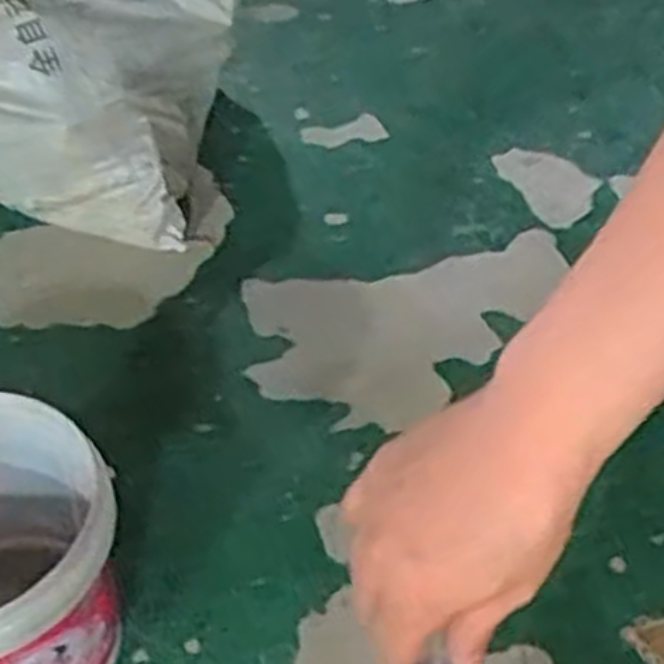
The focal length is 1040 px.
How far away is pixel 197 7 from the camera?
1274mm

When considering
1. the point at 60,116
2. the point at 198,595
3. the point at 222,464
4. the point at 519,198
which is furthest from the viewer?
the point at 519,198

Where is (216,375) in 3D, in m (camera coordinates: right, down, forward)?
(-0.119, 0.044, 1.079)

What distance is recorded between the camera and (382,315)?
44.98 inches

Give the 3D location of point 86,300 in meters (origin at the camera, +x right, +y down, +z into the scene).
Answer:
(-0.270, -0.035, 1.147)

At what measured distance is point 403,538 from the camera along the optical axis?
0.369 metres

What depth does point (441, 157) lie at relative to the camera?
1.371 metres

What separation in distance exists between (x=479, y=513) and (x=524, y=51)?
4.344 feet

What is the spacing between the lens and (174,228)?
1.201 m

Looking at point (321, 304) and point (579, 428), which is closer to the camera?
point (579, 428)

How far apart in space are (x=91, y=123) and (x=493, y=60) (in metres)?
0.674

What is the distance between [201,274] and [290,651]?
1.544ft

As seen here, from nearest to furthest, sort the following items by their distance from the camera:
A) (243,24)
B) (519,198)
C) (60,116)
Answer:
1. (60,116)
2. (519,198)
3. (243,24)

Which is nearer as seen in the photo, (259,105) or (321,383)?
(321,383)

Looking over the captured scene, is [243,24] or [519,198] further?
[243,24]

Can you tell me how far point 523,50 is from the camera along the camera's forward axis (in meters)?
1.564

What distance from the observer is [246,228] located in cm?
124.1

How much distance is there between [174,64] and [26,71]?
8.34 inches

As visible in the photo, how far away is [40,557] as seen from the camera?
3.047 feet

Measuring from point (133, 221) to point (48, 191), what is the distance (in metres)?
0.101

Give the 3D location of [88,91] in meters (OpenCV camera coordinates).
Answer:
(-0.270, -0.267, 1.143)

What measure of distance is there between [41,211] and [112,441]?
1.114 ft

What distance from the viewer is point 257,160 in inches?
52.36
